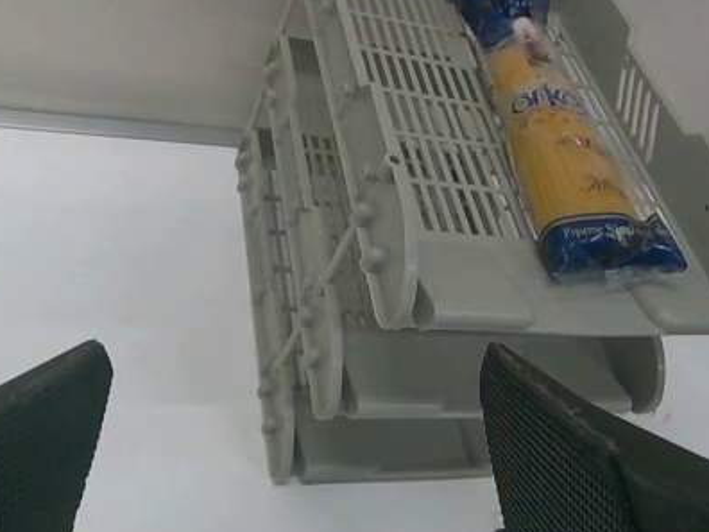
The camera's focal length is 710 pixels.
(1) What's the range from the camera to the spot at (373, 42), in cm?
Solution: Around 48 centimetres.
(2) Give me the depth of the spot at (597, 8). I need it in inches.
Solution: 22 inches from the camera.
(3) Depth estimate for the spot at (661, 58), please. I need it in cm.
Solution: Roughly 76 centimetres.
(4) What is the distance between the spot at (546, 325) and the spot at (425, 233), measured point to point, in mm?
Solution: About 78 millimetres, straight-line.
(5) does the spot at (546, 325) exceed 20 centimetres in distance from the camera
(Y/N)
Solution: Y
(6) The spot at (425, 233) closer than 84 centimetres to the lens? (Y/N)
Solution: Y
